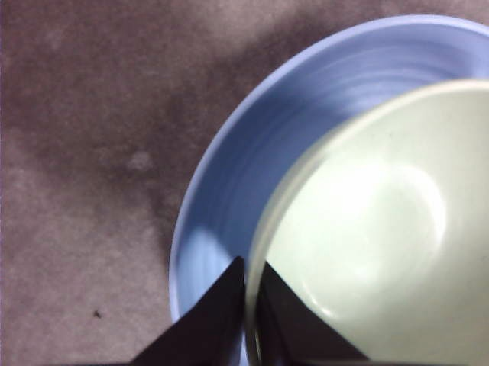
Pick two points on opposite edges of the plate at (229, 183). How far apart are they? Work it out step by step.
True size ≈ 16.1 cm
Edges: (173, 236), (454, 18)
Size in the image = √((454 - 173)² + (236 - 18)²) = 356 px
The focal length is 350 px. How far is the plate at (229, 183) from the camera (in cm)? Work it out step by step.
Depth = focal length · true size / size in the image = 350 · 16.1 / 356 = 15.8 cm
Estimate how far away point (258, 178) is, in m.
0.156
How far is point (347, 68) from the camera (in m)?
0.155
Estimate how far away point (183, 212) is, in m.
0.145
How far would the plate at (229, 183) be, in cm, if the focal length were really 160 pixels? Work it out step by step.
Depth = focal length · true size / size in the image = 160 · 16.1 / 356 = 7.2 cm
